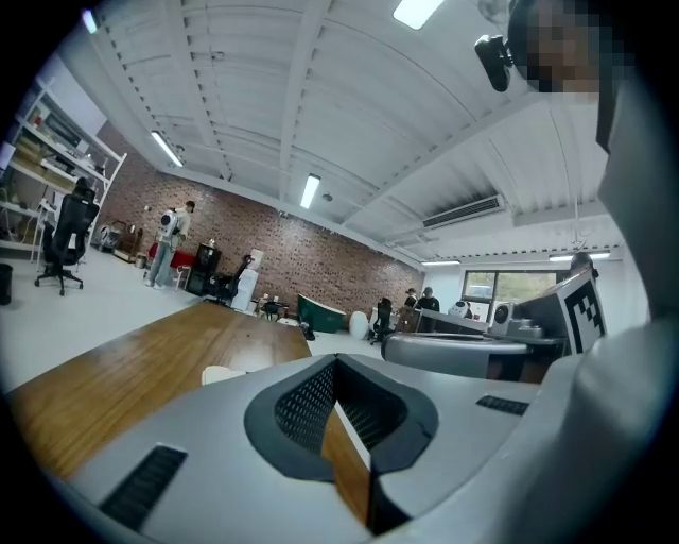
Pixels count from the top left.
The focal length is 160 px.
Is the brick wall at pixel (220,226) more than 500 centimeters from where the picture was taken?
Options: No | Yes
No
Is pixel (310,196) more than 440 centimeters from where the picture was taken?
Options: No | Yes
No
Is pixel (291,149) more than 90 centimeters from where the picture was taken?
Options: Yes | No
Yes
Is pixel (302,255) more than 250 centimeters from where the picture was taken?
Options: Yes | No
Yes
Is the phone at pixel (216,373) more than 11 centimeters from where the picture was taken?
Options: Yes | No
Yes
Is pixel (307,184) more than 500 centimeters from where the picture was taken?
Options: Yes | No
No
